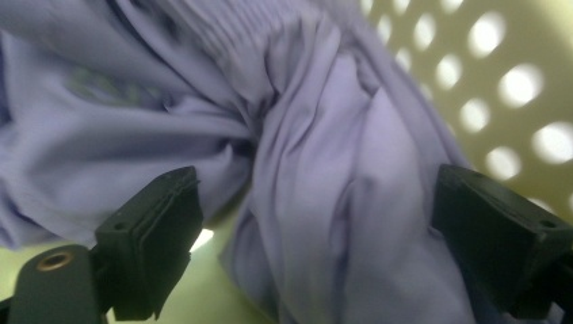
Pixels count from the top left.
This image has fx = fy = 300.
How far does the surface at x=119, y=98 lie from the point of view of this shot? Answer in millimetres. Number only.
95
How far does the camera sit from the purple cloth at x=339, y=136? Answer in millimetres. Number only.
79
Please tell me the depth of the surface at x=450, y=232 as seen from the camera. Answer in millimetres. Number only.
79
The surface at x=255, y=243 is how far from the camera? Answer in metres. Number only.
0.099
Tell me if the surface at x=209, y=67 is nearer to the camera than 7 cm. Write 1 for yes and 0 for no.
0
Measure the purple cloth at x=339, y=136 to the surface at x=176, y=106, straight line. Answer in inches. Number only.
2.1
